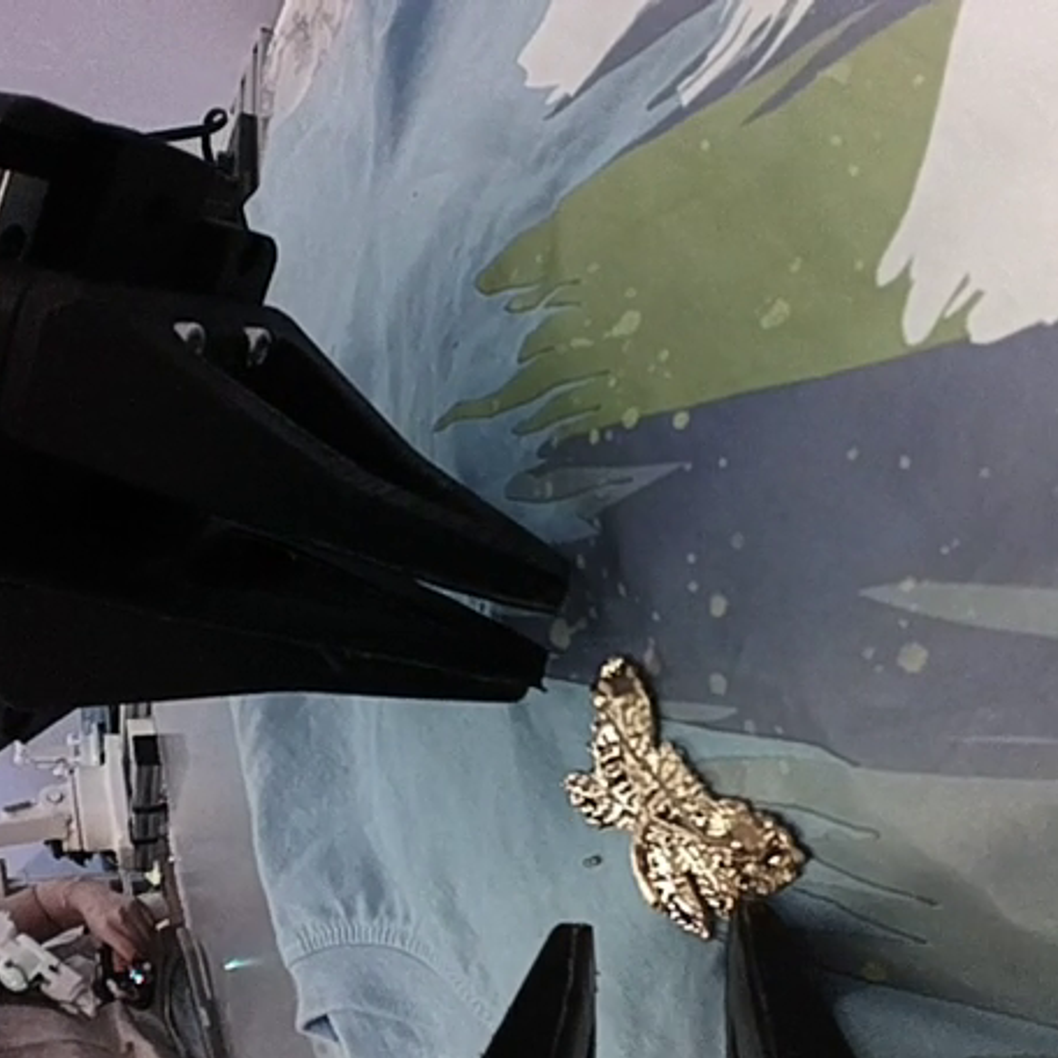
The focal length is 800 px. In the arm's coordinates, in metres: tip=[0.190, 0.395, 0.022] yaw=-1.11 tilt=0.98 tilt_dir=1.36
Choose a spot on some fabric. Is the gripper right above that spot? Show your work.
Fabric: pixel (931, 358)
Spot straight below the gripper: (698, 939)
Gap right in the image ~ 0.036 m
Gap up in the image ~ 0.069 m
Image right, in the arm's axes = (cos(yaw), sin(yaw)) = (cos(-1.11), sin(-1.11)) = (0.445, -0.896)
Image up, in the arm's axes = (-sin(yaw), cos(yaw)) = (0.896, 0.445)
Move = gap right * image right + gap up * image up = 0.036 * (0.445, -0.896) + 0.069 * (0.896, 0.445) = (0.078, -0.002) m
Target = tip + move = (0.190, 0.395) + (0.078, -0.002) = (0.268, 0.393) m
Distance to move = sqrt(0.078**2 + (-0.002)**2) = 0.078 m
Lined up (within 0.02 m)? 0.078 >= 0.02, so no
